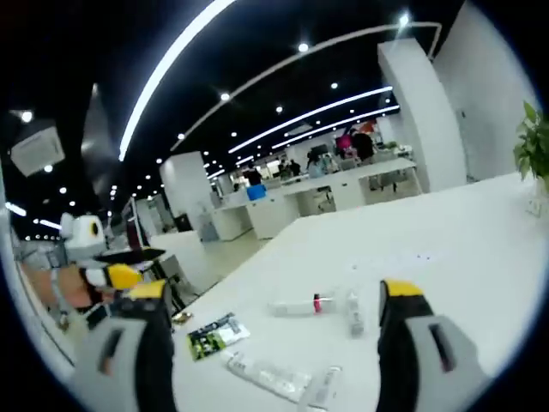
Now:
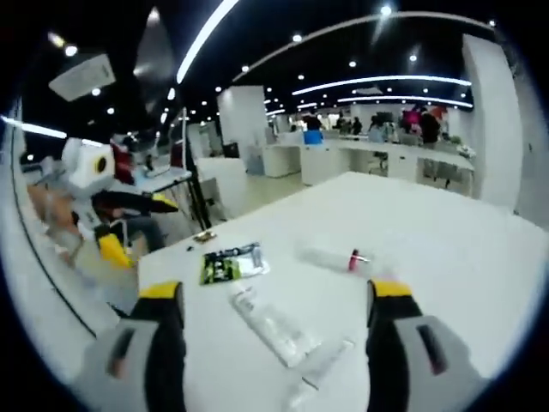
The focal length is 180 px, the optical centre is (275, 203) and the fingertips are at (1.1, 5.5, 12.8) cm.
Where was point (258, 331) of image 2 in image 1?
[256, 383]
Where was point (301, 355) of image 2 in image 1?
[301, 390]
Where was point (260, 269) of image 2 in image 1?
[240, 334]
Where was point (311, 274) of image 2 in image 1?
[286, 325]
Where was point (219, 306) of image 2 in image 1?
[215, 374]
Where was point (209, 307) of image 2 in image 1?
[207, 377]
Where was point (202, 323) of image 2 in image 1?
[204, 390]
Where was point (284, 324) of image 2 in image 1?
[277, 372]
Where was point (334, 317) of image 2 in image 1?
[316, 353]
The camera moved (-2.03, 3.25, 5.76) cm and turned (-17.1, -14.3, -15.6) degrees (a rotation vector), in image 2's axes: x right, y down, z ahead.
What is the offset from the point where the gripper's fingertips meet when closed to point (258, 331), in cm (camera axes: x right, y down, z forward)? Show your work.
In image 1: (256, 383)
Lens distortion: too large to triangulate
Estimated depth ≈ 23.2 cm
Right of the camera ≈ -2.7 cm
Down from the camera ≈ 20.3 cm
Offset = (right, down, depth) - fingertips = (-2.7, 20.3, 23.2) - (1.1, 5.5, 12.8) = (-3.8, 14.8, 10.4) cm
Is that point where the fingertips would close? no
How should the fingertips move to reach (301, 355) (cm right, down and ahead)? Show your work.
In image 1: (301, 390)
Lens distortion: too large to triangulate
Estimated depth ≈ 18.4 cm
Right of the camera ≈ 3.6 cm
Down from the camera ≈ 21.4 cm
Offset = (right, down, depth) - fingertips = (3.6, 21.4, 18.4) - (1.1, 5.5, 12.8) = (2.5, 15.9, 5.6) cm
Is that point where the fingertips would close? no
